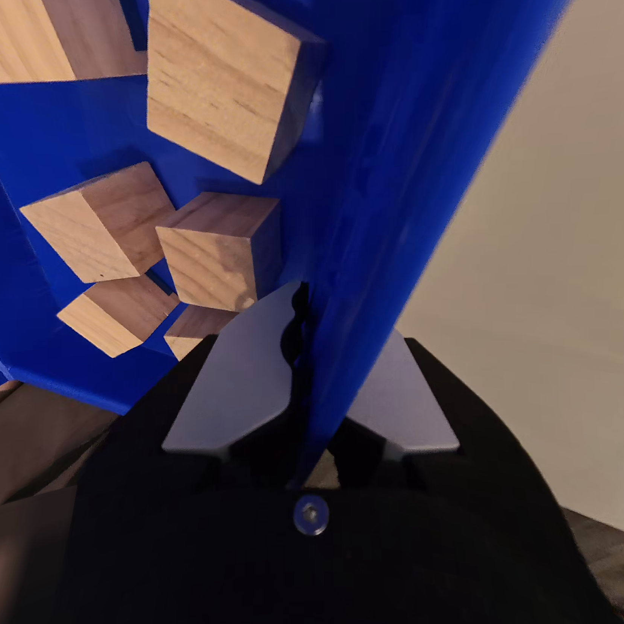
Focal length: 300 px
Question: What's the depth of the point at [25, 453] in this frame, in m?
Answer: 0.420

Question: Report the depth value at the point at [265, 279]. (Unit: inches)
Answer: 5.4

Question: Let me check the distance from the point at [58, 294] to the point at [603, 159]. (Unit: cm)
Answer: 43.3

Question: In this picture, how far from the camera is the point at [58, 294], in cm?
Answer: 21.6

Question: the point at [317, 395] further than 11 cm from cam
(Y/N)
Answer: N

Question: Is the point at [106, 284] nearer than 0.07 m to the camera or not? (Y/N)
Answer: N

